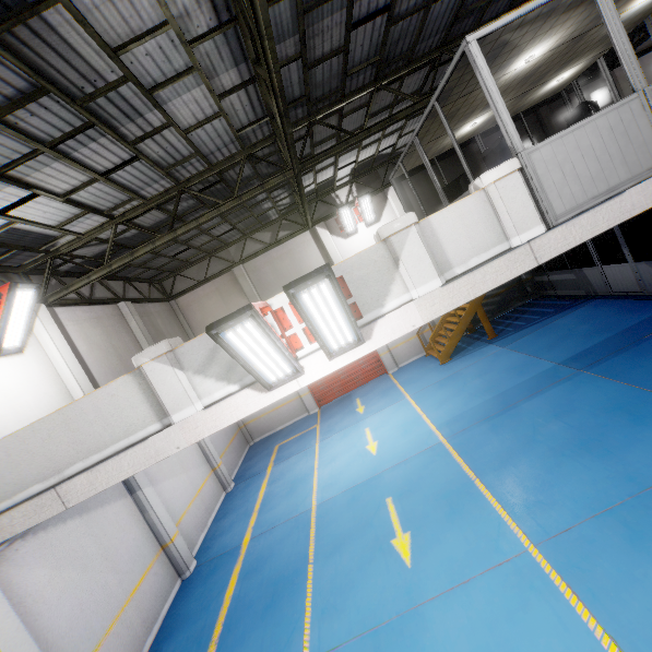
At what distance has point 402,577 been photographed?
5992 mm

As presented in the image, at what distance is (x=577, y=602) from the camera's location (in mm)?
4349

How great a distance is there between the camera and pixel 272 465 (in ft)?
44.6

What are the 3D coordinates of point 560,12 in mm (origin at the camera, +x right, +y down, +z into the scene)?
(3730, -4976, 5391)

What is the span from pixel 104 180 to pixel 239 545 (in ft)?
31.0

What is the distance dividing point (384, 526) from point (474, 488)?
2.02m

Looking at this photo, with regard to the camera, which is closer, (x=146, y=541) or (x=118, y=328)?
(x=146, y=541)

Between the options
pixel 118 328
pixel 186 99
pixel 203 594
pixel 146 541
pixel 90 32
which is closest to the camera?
pixel 90 32

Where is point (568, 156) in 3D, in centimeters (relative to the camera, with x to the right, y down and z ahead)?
(357, -249, 502)

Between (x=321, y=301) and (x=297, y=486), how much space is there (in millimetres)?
8572

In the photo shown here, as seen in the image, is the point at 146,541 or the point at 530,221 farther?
the point at 146,541

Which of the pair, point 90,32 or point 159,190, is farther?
point 159,190

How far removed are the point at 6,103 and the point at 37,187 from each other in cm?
222

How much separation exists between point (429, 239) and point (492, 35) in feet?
10.2

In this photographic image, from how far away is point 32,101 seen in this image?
4.91 m

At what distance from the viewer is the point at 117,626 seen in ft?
23.5

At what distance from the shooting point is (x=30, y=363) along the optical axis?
8231 millimetres

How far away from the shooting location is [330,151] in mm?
9012

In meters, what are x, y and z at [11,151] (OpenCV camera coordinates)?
(-4.99, -2.78, 5.66)

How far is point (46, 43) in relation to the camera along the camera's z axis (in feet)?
14.3

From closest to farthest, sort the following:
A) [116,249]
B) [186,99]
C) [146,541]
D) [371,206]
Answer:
[186,99] → [146,541] → [116,249] → [371,206]

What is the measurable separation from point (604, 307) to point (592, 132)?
9.36m

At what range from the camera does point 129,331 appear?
12565 mm
